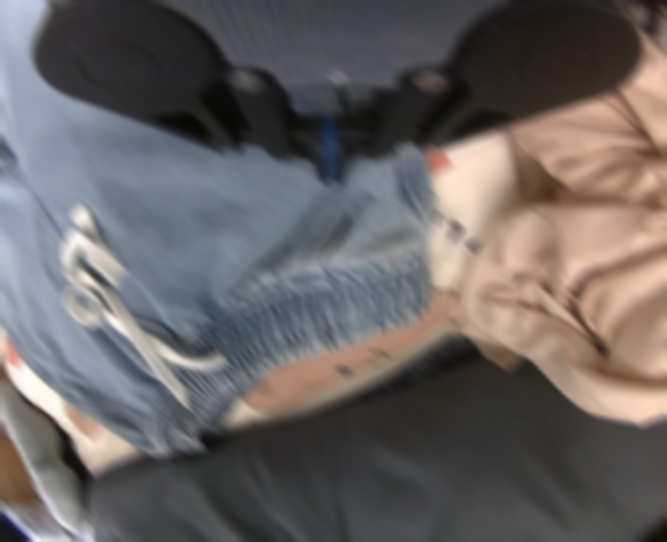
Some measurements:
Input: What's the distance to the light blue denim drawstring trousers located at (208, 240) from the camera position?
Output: approx. 16.5 centimetres
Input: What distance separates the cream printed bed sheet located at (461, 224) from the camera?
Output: approx. 16.3 centimetres
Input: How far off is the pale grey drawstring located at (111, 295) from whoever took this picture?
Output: approx. 17.7 centimetres
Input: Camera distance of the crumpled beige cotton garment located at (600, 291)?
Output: approx. 9.6 centimetres
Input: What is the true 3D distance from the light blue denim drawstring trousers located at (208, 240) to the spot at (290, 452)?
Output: approx. 17.4 centimetres
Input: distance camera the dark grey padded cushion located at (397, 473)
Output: approx. 16.0 centimetres
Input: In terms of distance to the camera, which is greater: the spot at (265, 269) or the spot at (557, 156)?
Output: the spot at (265, 269)
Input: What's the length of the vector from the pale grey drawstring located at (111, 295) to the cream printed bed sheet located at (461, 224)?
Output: approx. 23.0 centimetres
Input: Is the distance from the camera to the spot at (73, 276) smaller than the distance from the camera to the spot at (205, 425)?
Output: yes
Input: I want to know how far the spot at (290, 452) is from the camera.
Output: approx. 21.8 centimetres
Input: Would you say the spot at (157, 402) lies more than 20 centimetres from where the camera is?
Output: yes
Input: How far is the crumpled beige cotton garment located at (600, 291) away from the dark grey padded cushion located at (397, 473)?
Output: approx. 15.0 centimetres
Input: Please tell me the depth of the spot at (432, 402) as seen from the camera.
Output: approx. 19.1 centimetres
